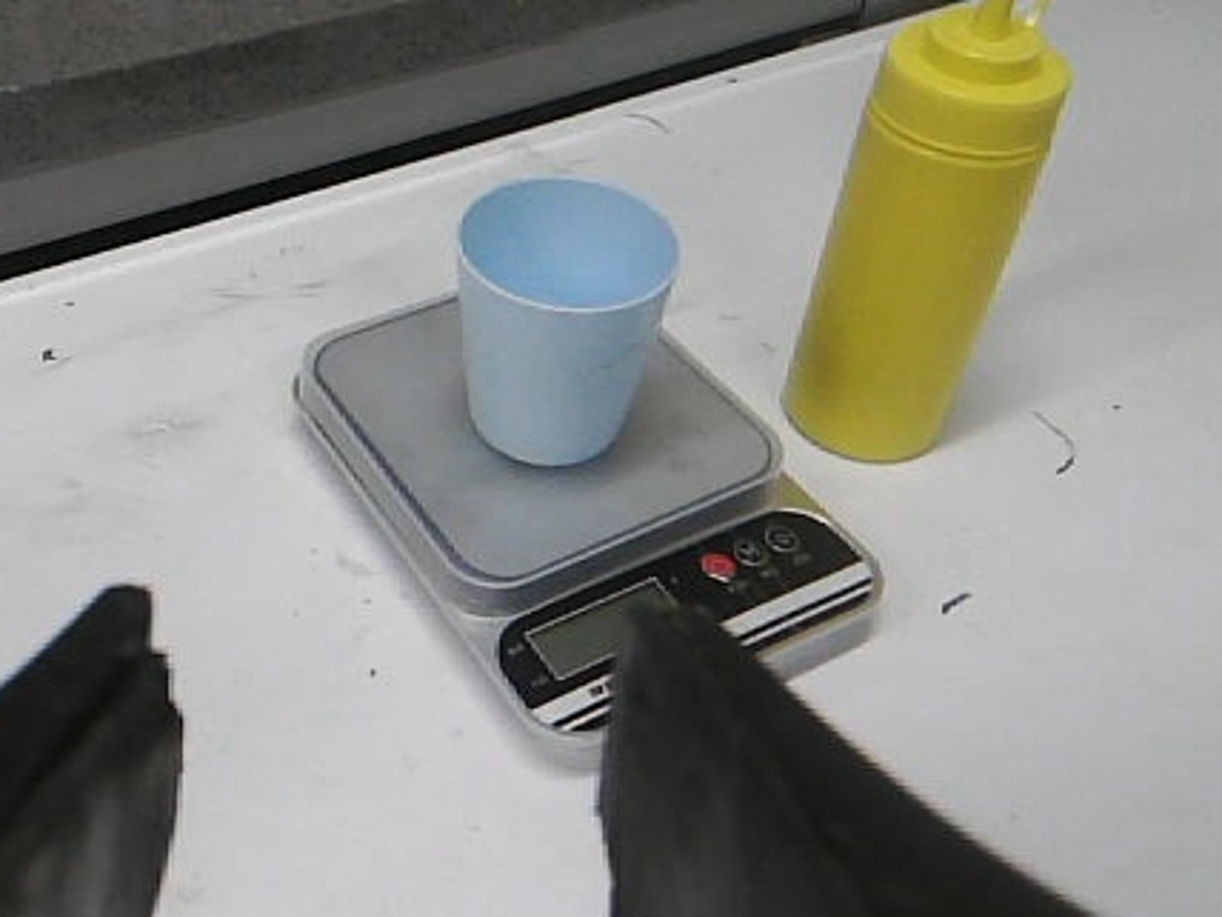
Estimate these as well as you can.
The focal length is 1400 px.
Input: For my lab report, what is the width of the cup?
(A) 6.4 cm
(B) 10.1 cm
(C) 4.1 cm
Output: A
Input: distance camera the cup
(A) 50.8 cm
(B) 14.8 cm
(C) 33.7 cm
(D) 22.3 cm
Output: A
Input: Can you measure the cup at (x=566, y=264) to the bottle at (x=972, y=89)?
(A) 14.6 cm
(B) 9.3 cm
Output: A
